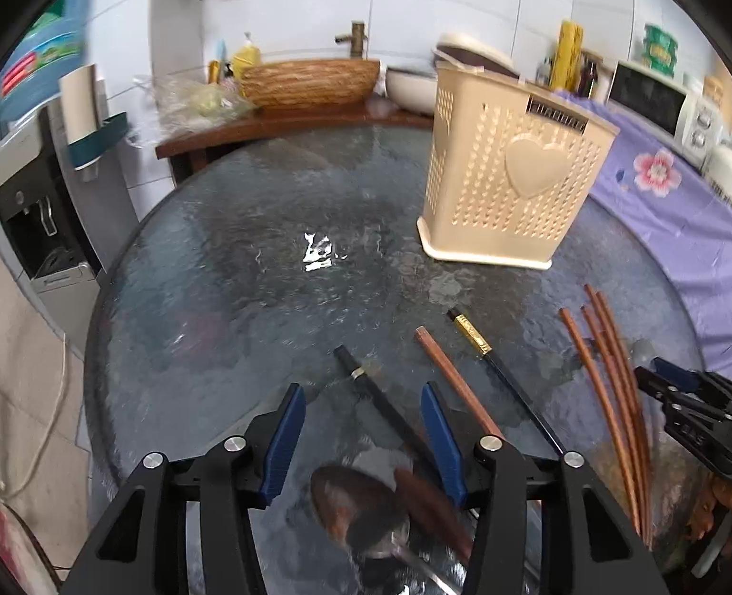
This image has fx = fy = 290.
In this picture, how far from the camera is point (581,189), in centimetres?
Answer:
From where the picture was taken, point (581,189) is about 17.7cm away.
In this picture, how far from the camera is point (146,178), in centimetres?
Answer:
From where the picture was taken, point (146,178) is about 60.9cm away.
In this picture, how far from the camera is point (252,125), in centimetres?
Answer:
From where the picture was taken, point (252,125) is about 54.9cm away.
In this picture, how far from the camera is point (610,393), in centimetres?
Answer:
From where the picture was taken, point (610,393) is about 15.6cm away.
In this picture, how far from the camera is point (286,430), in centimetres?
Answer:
From where the picture was taken, point (286,430) is about 8.5cm away.
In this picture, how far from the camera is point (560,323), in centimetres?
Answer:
From where the picture was taken, point (560,323) is about 20.2cm away.
